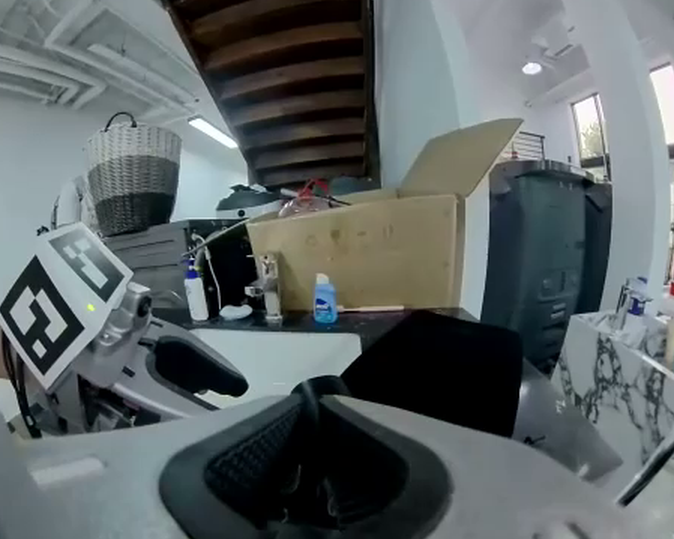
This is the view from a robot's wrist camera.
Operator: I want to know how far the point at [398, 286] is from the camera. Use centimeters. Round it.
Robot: 57 cm
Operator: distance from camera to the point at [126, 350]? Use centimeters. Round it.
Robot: 11 cm
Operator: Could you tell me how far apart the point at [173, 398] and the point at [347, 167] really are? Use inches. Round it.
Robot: 101 in
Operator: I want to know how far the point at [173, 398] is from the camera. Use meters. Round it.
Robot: 0.11 m
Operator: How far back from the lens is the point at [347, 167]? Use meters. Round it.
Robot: 2.37 m
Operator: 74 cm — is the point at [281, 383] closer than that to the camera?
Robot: yes
